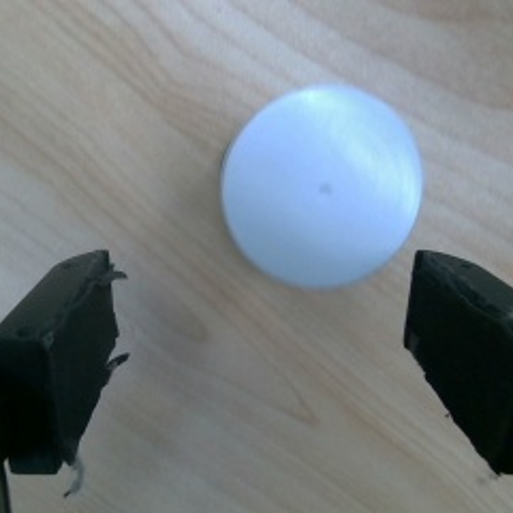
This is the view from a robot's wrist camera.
The round white cap near x=323, y=172 measures 3.9 cm across.
